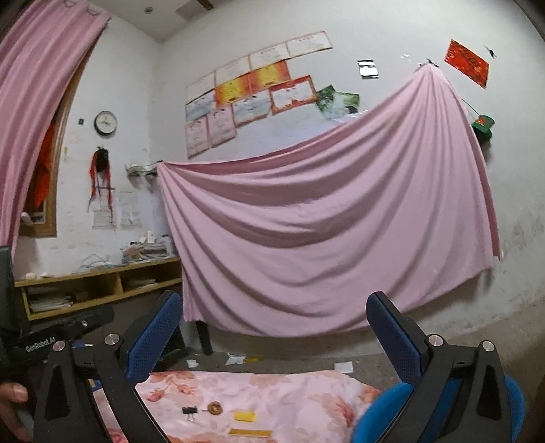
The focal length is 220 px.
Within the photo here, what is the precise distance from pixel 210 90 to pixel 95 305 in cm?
152.0

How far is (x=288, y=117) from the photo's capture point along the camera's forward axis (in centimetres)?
115.0

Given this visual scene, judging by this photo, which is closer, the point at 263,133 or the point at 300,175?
the point at 300,175

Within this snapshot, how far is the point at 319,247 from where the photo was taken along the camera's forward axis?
3.399 ft

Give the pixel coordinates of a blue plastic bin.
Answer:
(384, 416)

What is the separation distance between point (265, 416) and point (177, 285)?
1.22 m

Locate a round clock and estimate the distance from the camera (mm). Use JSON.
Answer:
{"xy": [105, 122], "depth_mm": 1133}

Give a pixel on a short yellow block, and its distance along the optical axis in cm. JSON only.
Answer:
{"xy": [244, 415], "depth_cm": 22.7}

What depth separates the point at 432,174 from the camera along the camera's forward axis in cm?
82.1

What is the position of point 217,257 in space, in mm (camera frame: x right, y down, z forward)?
(-298, 194, 1162)

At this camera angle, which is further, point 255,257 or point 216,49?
point 216,49

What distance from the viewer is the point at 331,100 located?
105.9cm

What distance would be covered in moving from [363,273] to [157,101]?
2.06 metres

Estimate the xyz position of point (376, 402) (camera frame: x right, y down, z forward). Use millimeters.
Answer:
(170, 290, 235)

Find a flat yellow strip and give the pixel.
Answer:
(250, 433)

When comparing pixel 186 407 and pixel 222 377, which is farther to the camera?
pixel 222 377

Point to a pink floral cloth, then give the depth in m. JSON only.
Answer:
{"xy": [273, 409], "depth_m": 0.238}

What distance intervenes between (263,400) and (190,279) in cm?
105.3

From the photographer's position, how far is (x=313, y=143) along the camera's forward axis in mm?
1039

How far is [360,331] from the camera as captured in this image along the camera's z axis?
3.260 feet

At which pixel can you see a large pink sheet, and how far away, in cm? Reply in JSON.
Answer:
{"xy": [327, 240], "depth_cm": 102.5}

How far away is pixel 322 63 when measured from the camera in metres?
1.07

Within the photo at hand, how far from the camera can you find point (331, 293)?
3.205 ft
